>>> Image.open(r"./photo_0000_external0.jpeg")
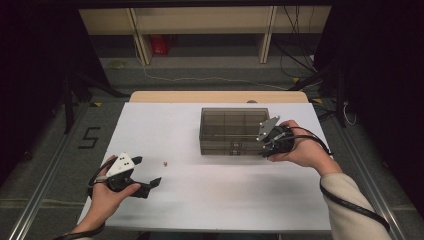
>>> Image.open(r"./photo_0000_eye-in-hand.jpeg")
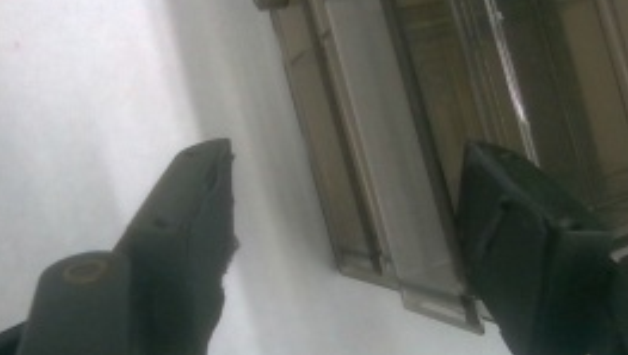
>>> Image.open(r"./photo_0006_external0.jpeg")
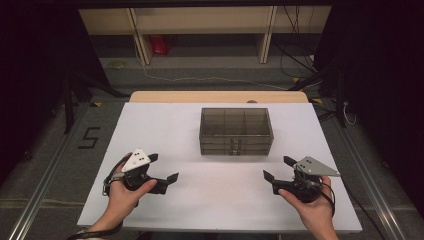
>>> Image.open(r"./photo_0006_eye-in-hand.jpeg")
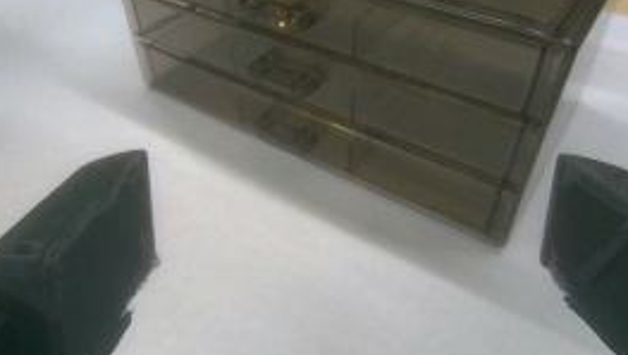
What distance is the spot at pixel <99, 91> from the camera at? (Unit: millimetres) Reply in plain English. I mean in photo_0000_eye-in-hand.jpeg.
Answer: The range from the camera to the spot at pixel <99, 91> is 179mm.
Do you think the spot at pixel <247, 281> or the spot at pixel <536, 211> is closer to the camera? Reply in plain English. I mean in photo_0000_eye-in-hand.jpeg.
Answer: Comparing the spot at pixel <247, 281> and the spot at pixel <536, 211>, the smaller distance from the camera belongs to the spot at pixel <536, 211>.
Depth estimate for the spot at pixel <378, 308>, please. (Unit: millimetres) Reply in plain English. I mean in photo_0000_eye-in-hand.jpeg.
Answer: The distance between the lens and the spot at pixel <378, 308> is 210mm.
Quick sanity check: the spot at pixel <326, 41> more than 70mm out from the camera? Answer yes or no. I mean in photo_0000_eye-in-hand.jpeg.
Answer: yes
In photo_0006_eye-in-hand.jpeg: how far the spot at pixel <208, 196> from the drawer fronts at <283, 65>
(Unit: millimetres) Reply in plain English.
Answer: The estimated distance from the drawer fronts at <283, 65> to the spot at pixel <208, 196> is 76mm.
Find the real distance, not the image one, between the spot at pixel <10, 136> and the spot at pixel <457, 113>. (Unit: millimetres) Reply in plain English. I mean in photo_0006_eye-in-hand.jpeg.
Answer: The 3D distance between the spot at pixel <10, 136> and the spot at pixel <457, 113> comes to 253mm.
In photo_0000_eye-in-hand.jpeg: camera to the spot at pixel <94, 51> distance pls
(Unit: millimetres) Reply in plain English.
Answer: The spot at pixel <94, 51> has a depth from the camera of 179mm.
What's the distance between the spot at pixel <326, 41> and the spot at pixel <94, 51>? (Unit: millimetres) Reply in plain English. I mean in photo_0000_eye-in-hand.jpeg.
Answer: Measured in 3D, the distance from the spot at pixel <326, 41> to the spot at pixel <94, 51> is 84mm.
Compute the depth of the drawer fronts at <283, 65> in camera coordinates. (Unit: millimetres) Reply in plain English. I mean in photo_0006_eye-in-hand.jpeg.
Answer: The drawer fronts at <283, 65> lies at roughly 246mm from the camera.
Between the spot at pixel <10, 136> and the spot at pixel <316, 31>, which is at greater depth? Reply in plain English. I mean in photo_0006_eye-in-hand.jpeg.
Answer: Comparing how far the spot at pixel <10, 136> and the spot at pixel <316, 31> are from the camera, the farther is the spot at pixel <10, 136>.
